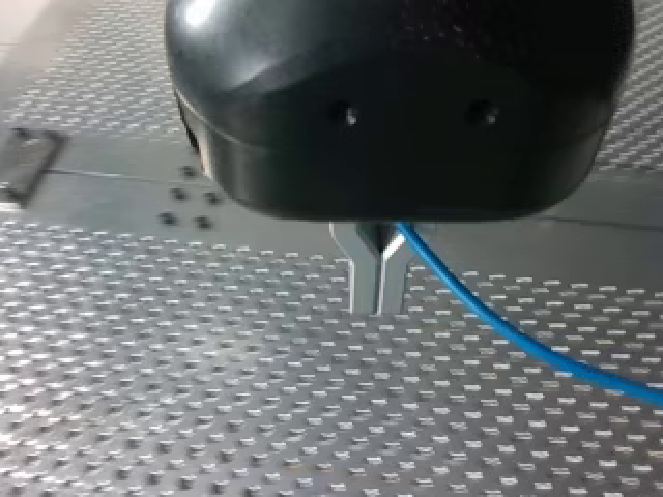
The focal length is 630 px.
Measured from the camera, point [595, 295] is 0.467 m away.
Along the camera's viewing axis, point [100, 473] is 0.384 m out.
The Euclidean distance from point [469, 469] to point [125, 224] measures 0.332 m.
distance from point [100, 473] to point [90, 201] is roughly 0.249 m
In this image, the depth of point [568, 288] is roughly 0.471 m.
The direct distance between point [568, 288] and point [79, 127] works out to 0.468 m.
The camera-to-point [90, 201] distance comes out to 0.545 m.
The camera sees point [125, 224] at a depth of 0.526 m.
